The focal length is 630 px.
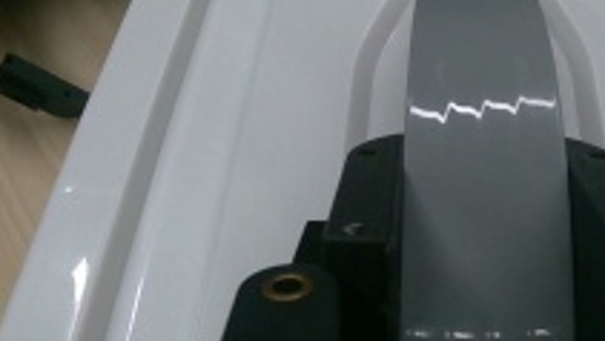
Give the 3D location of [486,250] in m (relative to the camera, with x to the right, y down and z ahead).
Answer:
(0.024, 0.011, 0.080)

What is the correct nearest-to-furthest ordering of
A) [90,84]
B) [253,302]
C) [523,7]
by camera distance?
[253,302]
[523,7]
[90,84]

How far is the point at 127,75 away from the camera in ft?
0.56

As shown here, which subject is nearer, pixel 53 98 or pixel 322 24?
pixel 322 24

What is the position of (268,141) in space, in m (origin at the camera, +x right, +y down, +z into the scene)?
(-0.008, -0.007, 0.159)

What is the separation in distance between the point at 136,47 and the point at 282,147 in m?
0.05

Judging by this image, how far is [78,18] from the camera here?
371 mm

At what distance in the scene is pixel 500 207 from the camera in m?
0.08

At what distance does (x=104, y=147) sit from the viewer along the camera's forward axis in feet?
0.53

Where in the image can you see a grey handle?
(477, 67)

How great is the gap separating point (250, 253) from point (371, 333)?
0.242 feet

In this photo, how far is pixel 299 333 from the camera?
0.06 metres

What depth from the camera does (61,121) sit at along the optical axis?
1.098 ft

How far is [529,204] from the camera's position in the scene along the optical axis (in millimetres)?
81

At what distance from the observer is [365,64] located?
160 millimetres

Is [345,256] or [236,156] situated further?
[236,156]

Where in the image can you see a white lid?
(282, 12)

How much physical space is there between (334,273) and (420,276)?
1.5 centimetres

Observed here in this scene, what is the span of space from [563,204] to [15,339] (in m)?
0.09
